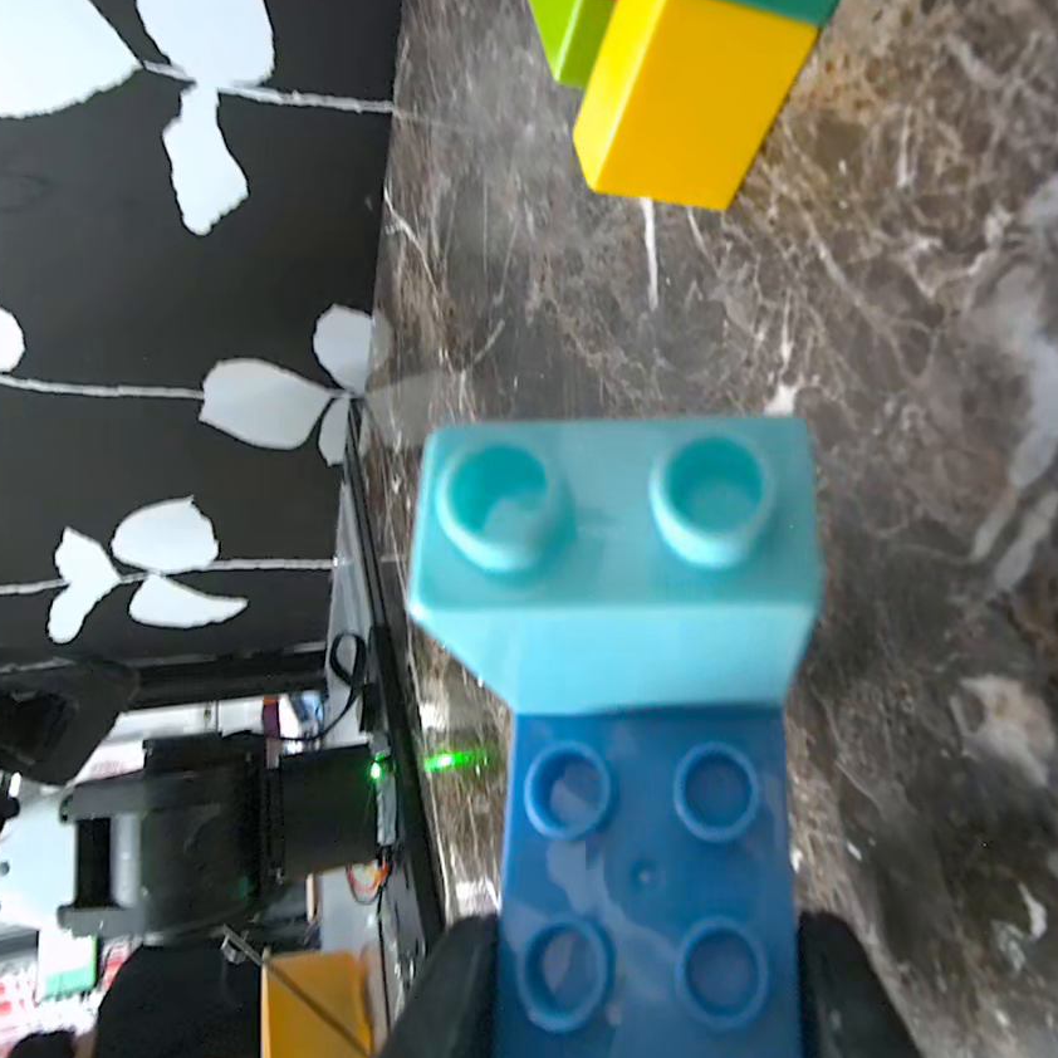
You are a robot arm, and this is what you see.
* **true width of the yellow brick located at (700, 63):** 34 millimetres
